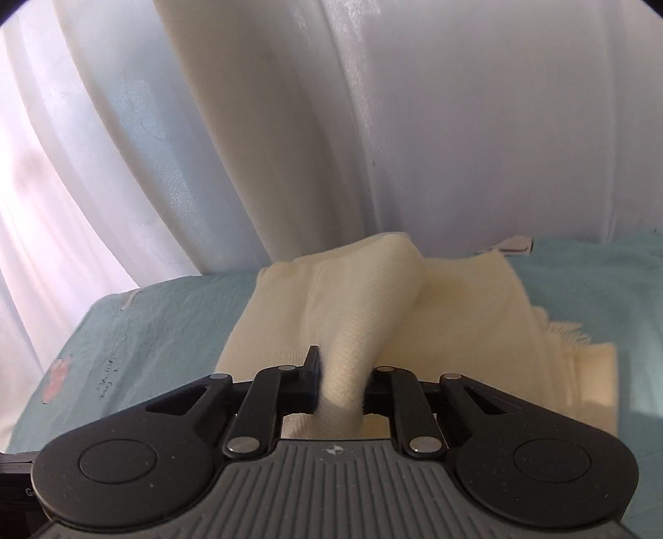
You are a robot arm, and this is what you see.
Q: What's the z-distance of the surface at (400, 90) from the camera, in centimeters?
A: Its depth is about 29.8cm.
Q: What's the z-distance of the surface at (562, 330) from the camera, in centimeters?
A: Its depth is about 19.2cm.
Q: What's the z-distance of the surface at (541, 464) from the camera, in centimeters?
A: Its depth is about 4.2cm.
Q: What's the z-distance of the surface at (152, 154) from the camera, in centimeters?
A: Its depth is about 38.8cm.
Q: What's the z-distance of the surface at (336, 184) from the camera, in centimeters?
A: Its depth is about 38.6cm.
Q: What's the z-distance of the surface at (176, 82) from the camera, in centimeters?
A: Its depth is about 30.9cm.
